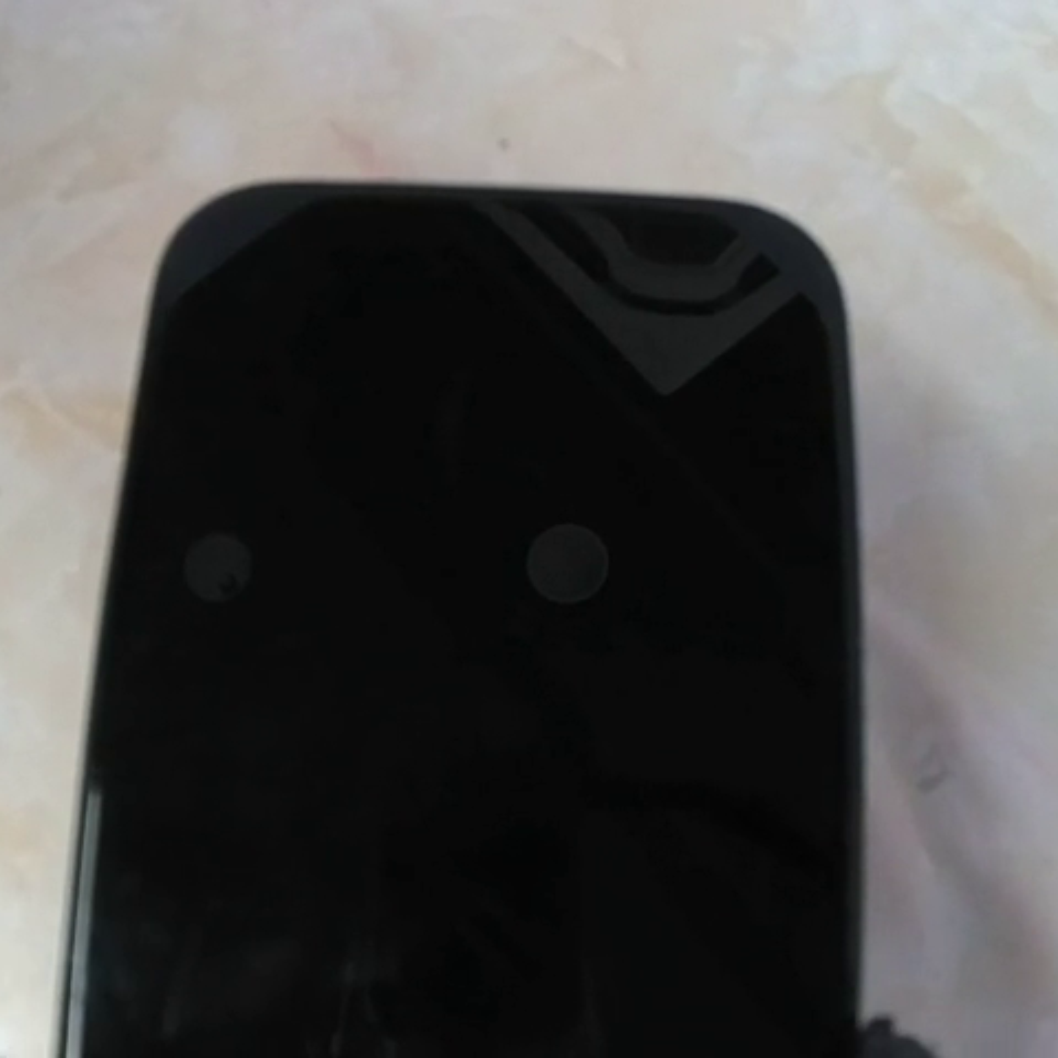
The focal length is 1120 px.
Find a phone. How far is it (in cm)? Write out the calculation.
Location: (472, 759)
Edges: (102, 621), (858, 621)
Size in the image = 858 − 102 = 756 px
Real size ≈ 6.9 cm
Distance = focal length × real size ÷ size in the image = 1120 × 6.9 ÷ 756 = 10.2 cm
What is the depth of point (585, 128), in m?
0.191
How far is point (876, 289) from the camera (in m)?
0.180
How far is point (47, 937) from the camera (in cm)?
15.0
